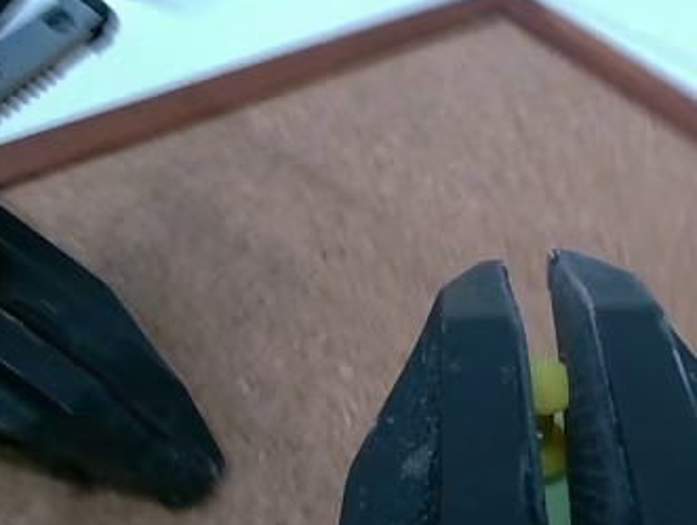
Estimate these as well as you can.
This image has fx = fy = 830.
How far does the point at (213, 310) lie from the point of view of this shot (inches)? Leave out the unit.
7.8

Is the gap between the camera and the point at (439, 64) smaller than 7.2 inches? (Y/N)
N.

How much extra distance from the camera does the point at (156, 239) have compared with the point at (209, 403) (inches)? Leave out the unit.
1.4

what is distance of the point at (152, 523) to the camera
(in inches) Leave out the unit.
6.3

